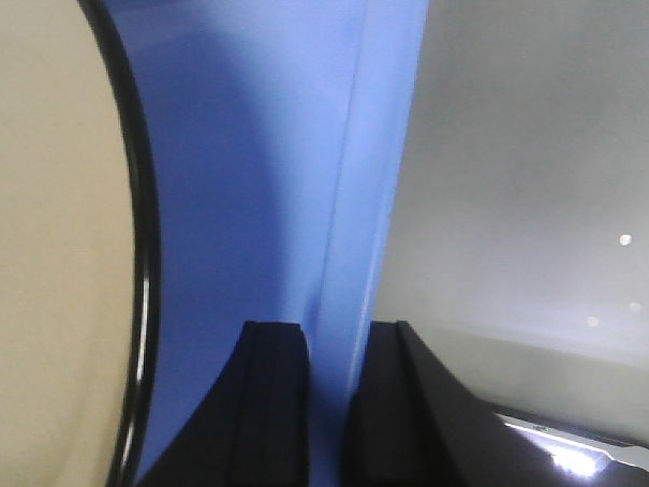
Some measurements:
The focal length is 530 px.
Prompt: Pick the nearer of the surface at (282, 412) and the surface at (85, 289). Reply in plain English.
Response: The closer one is the surface at (282, 412).

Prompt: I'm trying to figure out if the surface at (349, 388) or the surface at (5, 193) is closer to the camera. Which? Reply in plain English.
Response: The nearer one is the surface at (349, 388).

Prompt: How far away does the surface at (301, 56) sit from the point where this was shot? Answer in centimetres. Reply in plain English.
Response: Looks like 15.0 cm.

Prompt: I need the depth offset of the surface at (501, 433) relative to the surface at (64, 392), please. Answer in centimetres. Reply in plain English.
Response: Depth difference is -6.1 cm.

